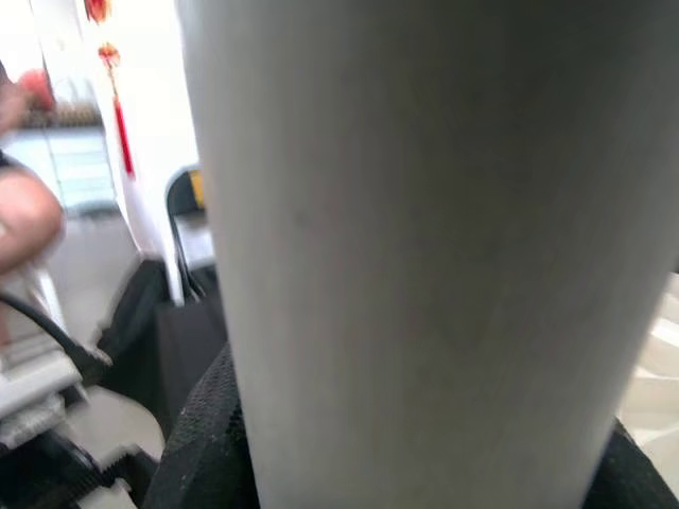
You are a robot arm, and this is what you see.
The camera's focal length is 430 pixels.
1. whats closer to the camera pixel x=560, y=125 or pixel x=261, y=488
Pixel x=560, y=125.
